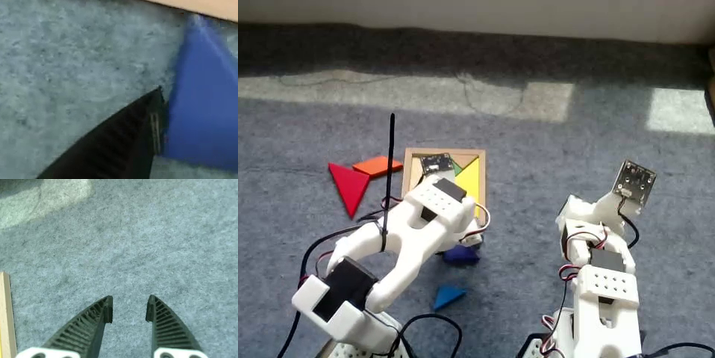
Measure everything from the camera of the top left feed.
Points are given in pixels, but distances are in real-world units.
**Question:** Report the point-to-point distance between pixel column 237, row 25 and pixel column 195, row 116. Roughly is fine.
**Answer:** 1 in.

**Question:** I want to know how far pixel column 237, row 25 is from the camera. Roughly is fine.
**Answer:** 4 in.

**Question:** In this picture, how far from the camera is pixel column 195, row 116? Roughly is fine.
**Answer:** 4 in.

**Question:** How far off is pixel column 142, row 136 from whoever took this picture? Roughly is fine.
**Answer:** 4 in.

